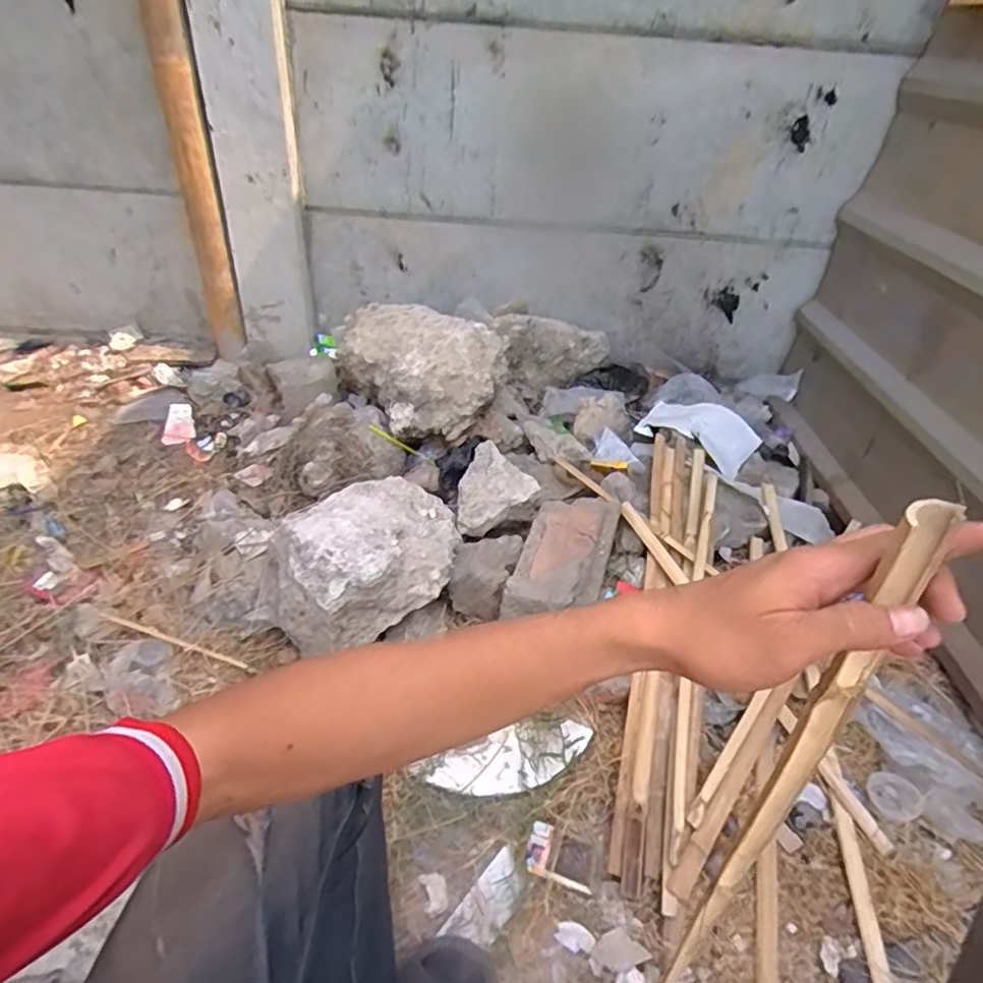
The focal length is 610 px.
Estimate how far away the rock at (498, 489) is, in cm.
121.4
